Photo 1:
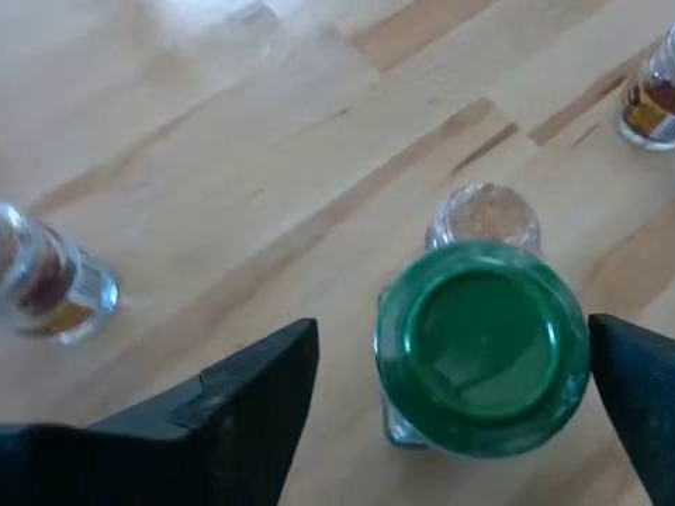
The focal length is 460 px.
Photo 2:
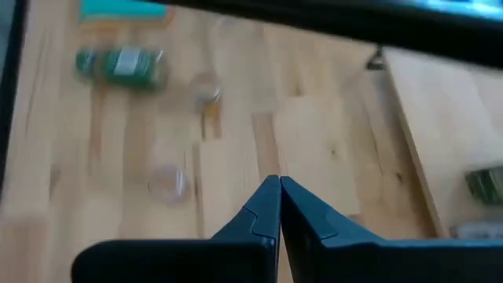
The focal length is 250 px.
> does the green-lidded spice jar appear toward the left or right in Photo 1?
right
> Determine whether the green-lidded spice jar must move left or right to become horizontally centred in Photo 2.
right
